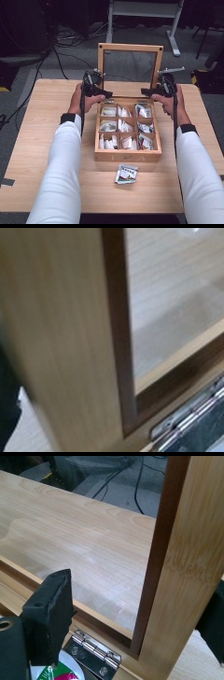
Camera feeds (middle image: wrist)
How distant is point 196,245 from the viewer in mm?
256

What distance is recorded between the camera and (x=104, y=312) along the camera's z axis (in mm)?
64

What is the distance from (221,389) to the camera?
129mm

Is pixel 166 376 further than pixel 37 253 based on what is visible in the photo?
Yes

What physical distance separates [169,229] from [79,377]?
213mm

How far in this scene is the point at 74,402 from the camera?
0.08 m

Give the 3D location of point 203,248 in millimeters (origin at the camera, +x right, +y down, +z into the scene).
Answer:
(63, -64, 255)

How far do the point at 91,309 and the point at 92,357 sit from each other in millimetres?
12

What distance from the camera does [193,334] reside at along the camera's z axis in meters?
0.22

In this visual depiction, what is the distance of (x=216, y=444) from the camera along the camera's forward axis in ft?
0.46

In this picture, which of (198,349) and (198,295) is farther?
(198,295)

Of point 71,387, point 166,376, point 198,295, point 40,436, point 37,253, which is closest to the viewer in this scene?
point 37,253

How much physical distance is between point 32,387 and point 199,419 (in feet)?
0.25

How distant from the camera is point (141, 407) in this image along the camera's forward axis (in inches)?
4.15

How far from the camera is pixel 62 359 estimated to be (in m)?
0.07

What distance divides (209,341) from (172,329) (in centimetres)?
10.7

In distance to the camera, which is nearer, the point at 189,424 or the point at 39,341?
the point at 39,341

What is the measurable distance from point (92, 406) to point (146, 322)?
0.15 m

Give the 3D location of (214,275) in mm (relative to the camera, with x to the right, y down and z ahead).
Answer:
(69, -43, 245)

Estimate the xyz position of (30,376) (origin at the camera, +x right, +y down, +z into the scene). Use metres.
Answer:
(-0.014, 0.006, 0.063)

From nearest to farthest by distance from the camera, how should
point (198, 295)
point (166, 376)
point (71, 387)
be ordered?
1. point (71, 387)
2. point (166, 376)
3. point (198, 295)

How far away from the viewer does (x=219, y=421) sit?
0.13 meters
